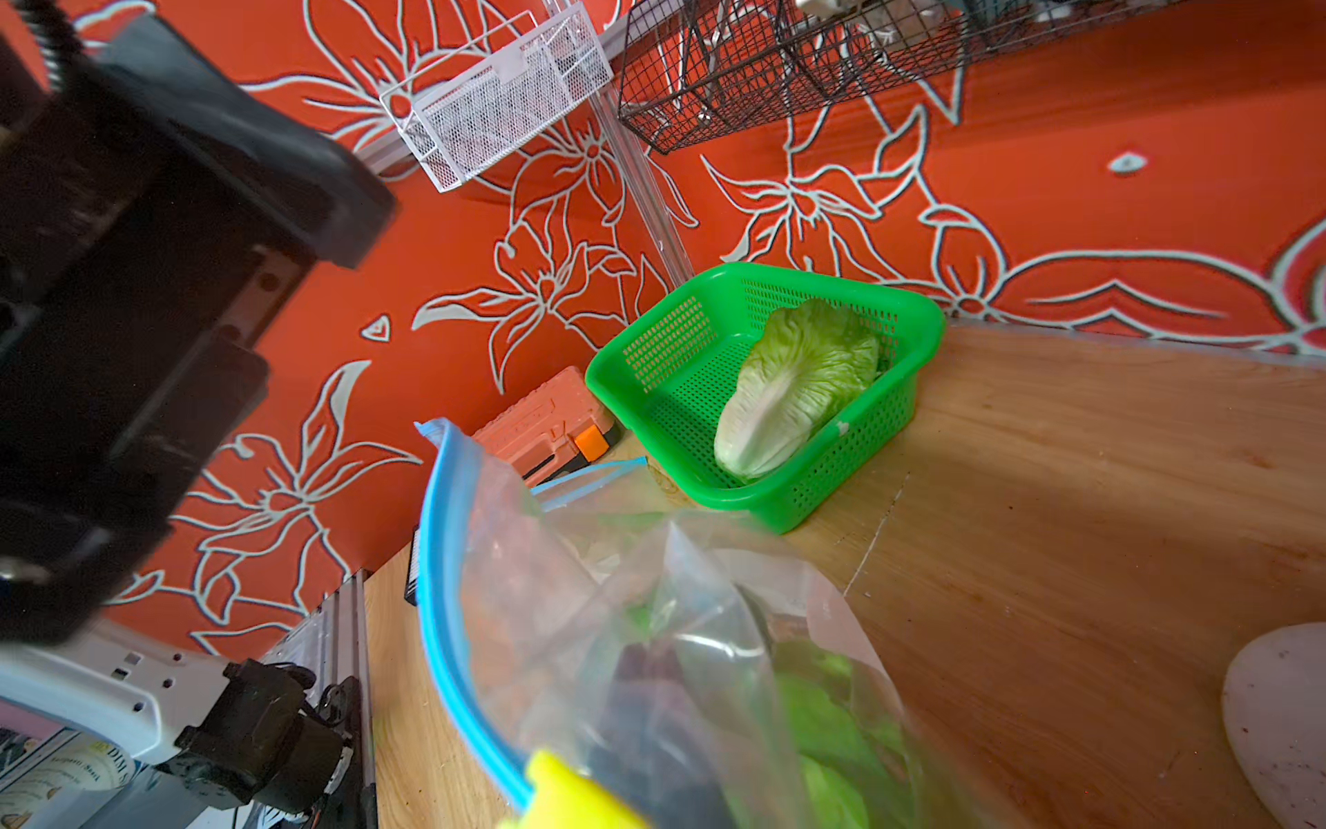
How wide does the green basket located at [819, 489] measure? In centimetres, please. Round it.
Measured across, the green basket located at [819, 489] comes to 27 centimetres.
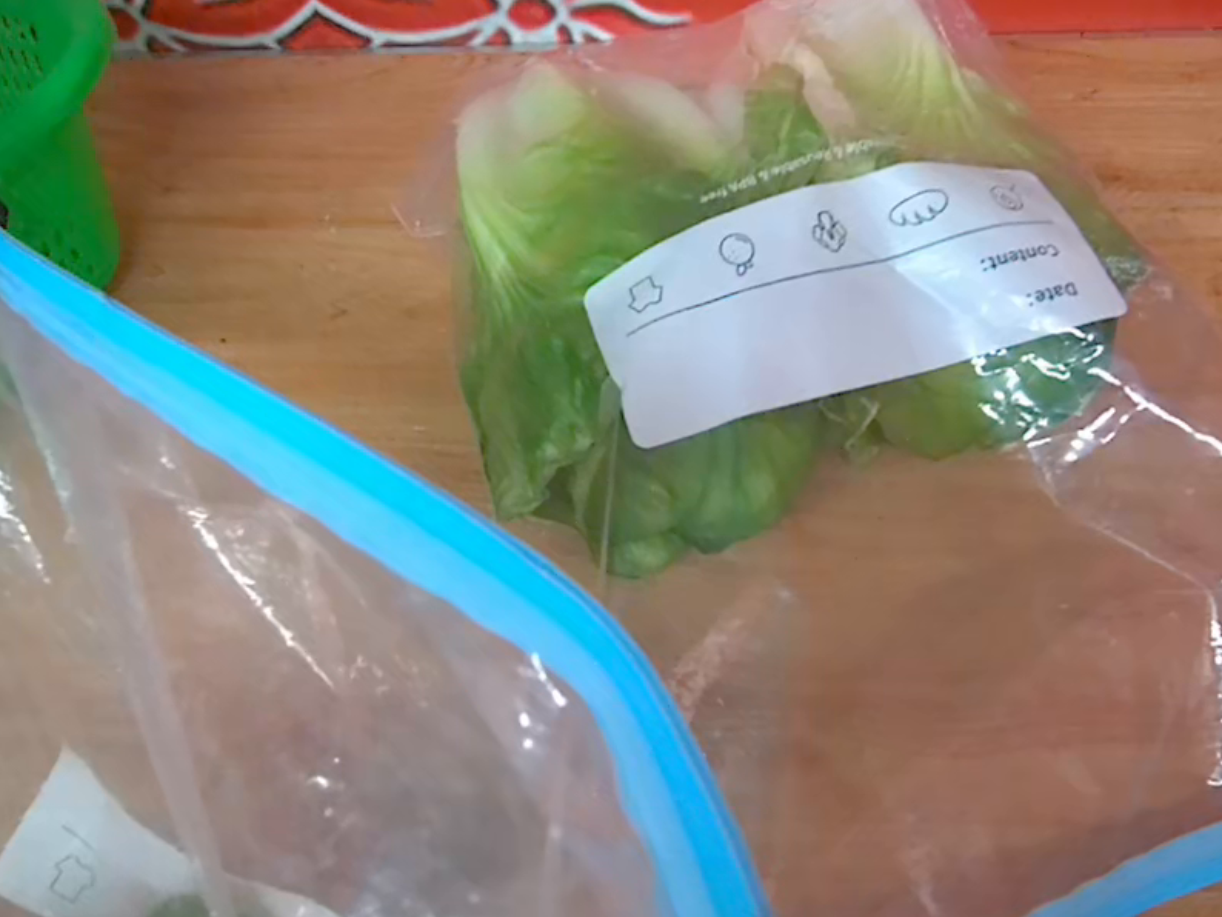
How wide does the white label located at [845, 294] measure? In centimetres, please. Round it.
Measured across, the white label located at [845, 294] comes to 6 centimetres.
